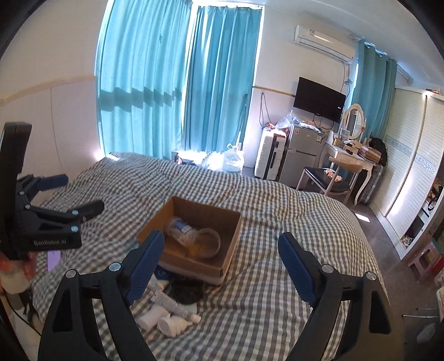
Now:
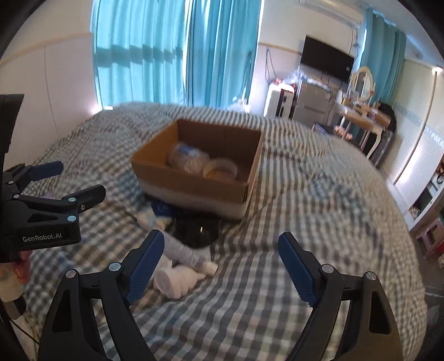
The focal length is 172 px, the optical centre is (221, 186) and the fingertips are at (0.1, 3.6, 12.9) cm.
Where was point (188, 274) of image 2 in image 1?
[181, 322]
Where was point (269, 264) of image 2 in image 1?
[235, 319]
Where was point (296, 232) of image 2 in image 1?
[258, 297]
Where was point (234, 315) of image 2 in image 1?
[207, 349]
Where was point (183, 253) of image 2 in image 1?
[178, 309]
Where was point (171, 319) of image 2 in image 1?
[170, 349]
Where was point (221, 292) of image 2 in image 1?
[202, 334]
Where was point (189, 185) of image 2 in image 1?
[182, 263]
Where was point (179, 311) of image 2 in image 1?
[175, 344]
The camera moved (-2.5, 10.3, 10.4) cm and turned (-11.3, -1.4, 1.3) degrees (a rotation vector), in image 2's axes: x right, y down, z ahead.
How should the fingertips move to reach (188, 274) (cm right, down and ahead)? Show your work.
Same point in image 1: (181, 322)
Lens distortion: too large to triangulate
Depth by eye ~ 22.0 cm
Right of the camera ~ -4.7 cm
Down from the camera ~ 12.6 cm
Offset = (right, down, depth) - fingertips = (-4.7, 12.6, 22.0) - (0.1, 3.6, 12.9) = (-4.8, 9.0, 9.1) cm
Is that point where the fingertips would close? no
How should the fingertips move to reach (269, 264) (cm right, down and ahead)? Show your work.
Same point in image 1: (235, 319)
Lens distortion: noticeable, but triangulation still works here
Corrected for the turn = (235, 319) rotated by (11.3, 1.4, -1.3) degrees = (240, 271)
Shift in x = 240 - 269 = -29 px
Pixels from centre = 240 - 221 = 19 px
Depth = (focal length * move right - pixels from centre * move ahead) / shift = (172 * (-2.5) - 19 * 10.4) / (-29) = (-430 - 197.6) / (-29) = -627.6 / (-29) = 21.6 cm
Right of the camera ~ 6.7 cm
Down from the camera ~ 10.9 cm
Offset = (right, down, depth) - fingertips = (6.7, 10.9, 21.6) - (0.1, 3.6, 12.9) = (6.6, 7.3, 8.7) cm
Is that point where the fingertips would close? no
